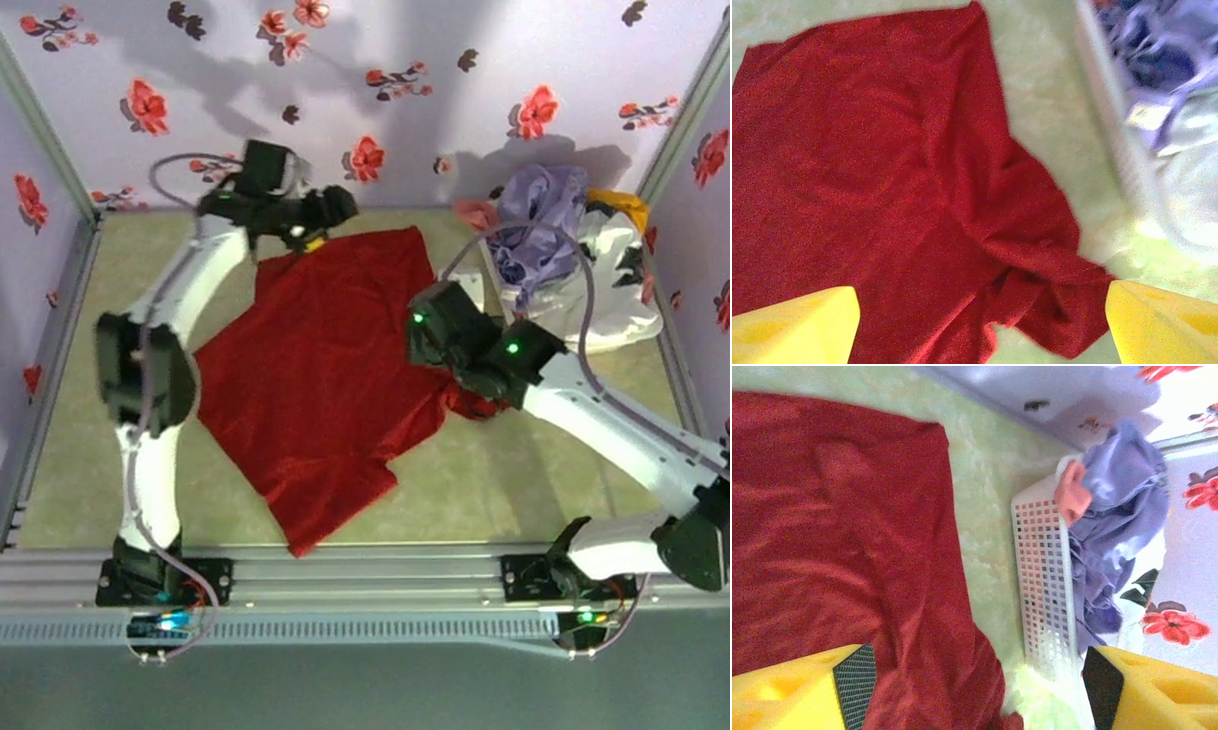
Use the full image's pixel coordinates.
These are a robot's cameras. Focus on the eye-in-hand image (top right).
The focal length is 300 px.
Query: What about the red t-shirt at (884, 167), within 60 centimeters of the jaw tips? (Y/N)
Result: Y
